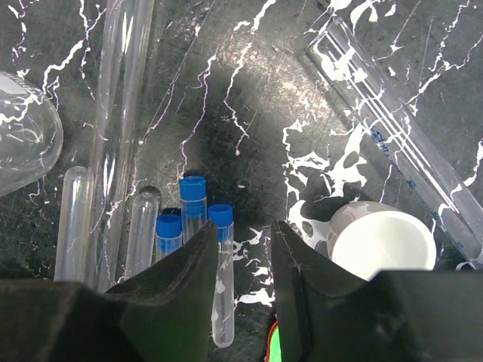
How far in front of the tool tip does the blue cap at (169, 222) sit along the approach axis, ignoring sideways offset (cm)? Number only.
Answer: 0.9
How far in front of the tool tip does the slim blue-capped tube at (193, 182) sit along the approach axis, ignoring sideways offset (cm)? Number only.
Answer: 2.2
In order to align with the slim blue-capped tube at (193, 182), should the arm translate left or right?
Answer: left
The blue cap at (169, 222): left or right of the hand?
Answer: left
